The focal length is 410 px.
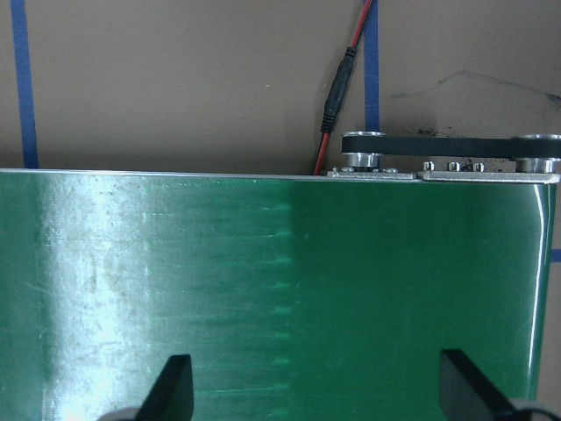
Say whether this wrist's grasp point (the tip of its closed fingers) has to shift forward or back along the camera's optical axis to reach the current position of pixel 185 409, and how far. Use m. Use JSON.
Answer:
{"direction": "back", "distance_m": 0.026}

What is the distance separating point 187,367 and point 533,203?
203 mm

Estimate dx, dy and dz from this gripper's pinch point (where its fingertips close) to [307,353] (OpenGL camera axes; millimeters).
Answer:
(2, -24, -75)

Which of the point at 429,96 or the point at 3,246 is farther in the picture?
the point at 429,96

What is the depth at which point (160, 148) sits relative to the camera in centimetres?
28.8

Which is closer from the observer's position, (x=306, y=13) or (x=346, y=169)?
(x=346, y=169)

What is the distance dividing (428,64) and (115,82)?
22.0 centimetres

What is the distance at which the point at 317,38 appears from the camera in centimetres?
28.1

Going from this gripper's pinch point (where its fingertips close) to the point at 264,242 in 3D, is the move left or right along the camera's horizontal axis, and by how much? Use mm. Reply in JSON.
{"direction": "left", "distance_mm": 23}

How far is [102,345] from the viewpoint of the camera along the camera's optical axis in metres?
0.23

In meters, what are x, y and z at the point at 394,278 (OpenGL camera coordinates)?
(0.062, -0.040, -0.232)

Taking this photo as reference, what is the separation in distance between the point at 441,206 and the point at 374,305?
6.8 centimetres

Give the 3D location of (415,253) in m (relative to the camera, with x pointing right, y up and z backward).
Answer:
(0.074, -0.026, -0.231)

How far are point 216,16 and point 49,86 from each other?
0.415ft

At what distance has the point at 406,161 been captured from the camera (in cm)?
27.4

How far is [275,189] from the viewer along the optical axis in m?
0.23

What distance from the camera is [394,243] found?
0.23 metres

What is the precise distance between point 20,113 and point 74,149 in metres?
0.04

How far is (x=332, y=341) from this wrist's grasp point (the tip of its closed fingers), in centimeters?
7.9

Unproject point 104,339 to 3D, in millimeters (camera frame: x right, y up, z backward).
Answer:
(-104, -76, -233)

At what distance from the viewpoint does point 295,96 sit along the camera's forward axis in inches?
11.23

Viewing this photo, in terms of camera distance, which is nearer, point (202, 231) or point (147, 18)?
point (202, 231)

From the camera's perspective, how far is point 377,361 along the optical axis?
0.774 ft

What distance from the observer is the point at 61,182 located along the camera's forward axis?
22.4 centimetres

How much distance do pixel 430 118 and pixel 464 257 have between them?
10.8 cm
